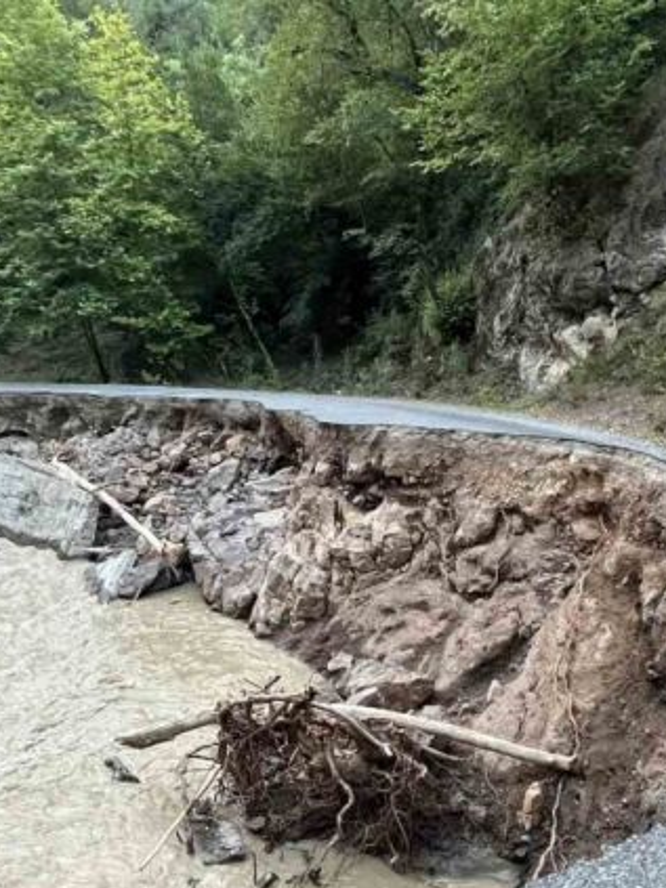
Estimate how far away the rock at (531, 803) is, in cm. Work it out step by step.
Edge pixels: (540, 780), (524, 832)
Physical span ≈ 39.8 cm
Span in pixels = sqrt((540 - 524)^2 + (832 - 780)^2) = 54 px
Focal length ≈ 730 px
Depth = focal length * physical span / span in pixels = 730 * 39.8 / 54 = 538.0 cm
